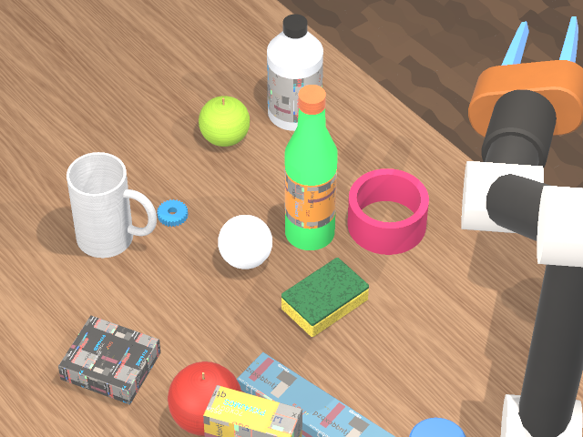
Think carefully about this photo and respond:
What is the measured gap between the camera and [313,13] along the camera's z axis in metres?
3.360

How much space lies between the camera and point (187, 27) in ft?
7.026

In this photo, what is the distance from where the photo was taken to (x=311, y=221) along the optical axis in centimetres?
184.5

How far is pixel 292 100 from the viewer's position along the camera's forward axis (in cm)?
197.4

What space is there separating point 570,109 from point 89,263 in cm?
60.7

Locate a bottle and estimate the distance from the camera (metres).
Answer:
[291, 69], 1.934 metres

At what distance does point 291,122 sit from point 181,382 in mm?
456

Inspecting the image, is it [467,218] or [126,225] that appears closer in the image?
[467,218]

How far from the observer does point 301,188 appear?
5.921 feet

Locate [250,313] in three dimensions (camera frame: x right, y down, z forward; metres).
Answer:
(-0.048, 0.110, 1.823)

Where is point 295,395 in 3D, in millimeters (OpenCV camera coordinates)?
(4, 190, 1703)

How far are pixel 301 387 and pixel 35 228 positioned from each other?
1.349 feet

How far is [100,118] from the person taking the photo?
202.8 centimetres

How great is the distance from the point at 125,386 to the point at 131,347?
5.3cm

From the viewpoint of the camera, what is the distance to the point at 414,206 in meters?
1.915

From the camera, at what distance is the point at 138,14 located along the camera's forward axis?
215.9 centimetres

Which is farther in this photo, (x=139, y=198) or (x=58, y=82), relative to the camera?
(x=58, y=82)

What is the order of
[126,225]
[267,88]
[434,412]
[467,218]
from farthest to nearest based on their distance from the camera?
1. [267,88]
2. [126,225]
3. [434,412]
4. [467,218]
